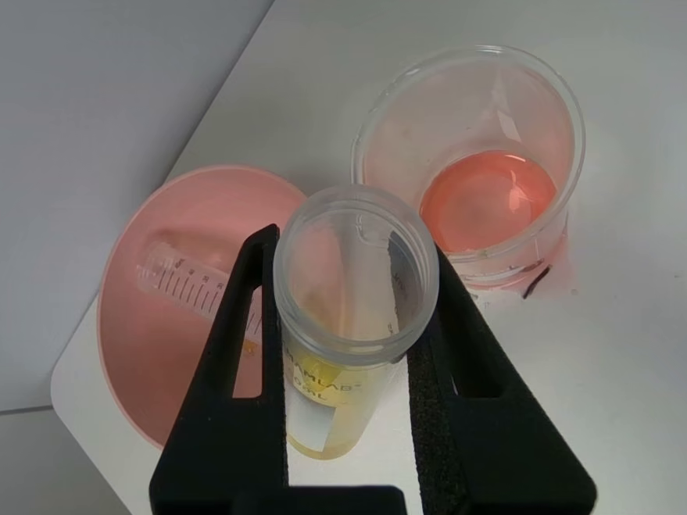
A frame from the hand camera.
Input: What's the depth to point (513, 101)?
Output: 0.210 metres
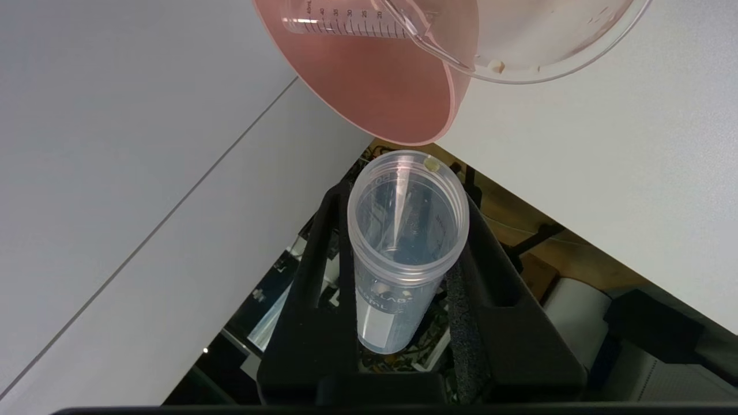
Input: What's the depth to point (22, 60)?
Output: 0.206 metres
